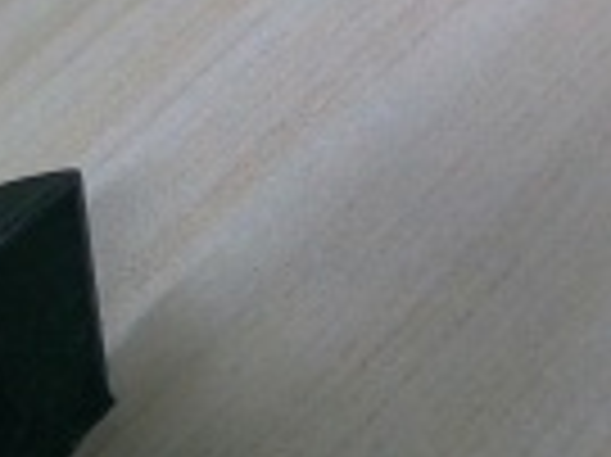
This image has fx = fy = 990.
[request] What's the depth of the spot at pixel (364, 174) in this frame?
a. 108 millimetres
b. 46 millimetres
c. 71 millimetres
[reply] a
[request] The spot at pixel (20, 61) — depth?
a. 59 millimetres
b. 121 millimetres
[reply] b
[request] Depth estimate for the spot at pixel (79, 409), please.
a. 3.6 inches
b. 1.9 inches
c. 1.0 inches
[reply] a
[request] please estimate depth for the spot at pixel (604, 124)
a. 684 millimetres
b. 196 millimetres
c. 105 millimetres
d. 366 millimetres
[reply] c
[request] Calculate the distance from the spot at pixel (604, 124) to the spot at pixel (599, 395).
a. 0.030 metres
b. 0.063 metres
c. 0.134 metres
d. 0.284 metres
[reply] a
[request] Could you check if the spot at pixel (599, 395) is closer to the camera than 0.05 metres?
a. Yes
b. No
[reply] b
